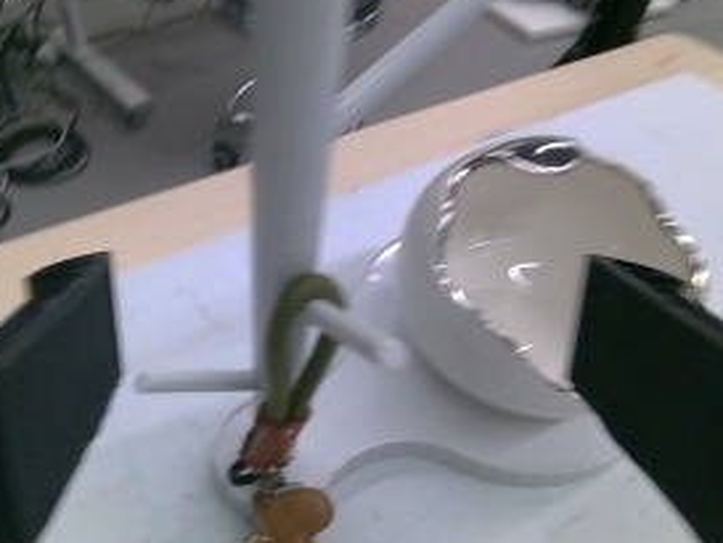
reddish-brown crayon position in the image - No reddish-brown crayon visible
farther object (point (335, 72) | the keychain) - The keychain
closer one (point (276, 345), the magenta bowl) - No magenta bowl in this image
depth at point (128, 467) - 26.3cm
